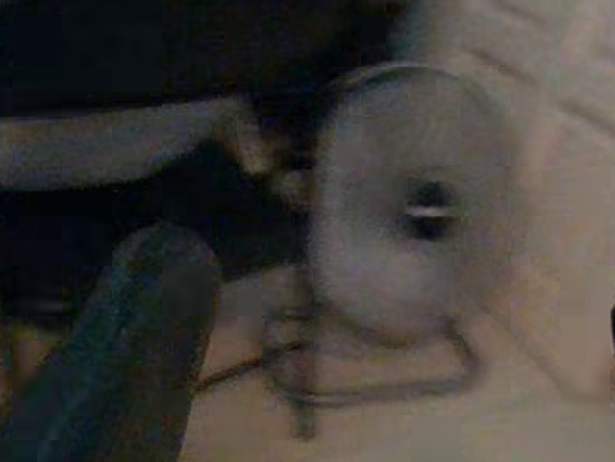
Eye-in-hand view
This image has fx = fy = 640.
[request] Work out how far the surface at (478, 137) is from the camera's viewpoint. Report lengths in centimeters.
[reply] 95.3 cm, roughly.
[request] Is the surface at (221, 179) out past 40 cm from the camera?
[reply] yes
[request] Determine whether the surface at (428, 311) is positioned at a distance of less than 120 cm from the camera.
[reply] yes
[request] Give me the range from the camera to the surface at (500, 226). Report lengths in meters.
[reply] 0.982 m or so.
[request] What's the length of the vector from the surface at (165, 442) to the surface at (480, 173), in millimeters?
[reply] 923 mm or so.
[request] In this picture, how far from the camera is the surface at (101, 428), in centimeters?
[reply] Estimated at 6.3 cm.
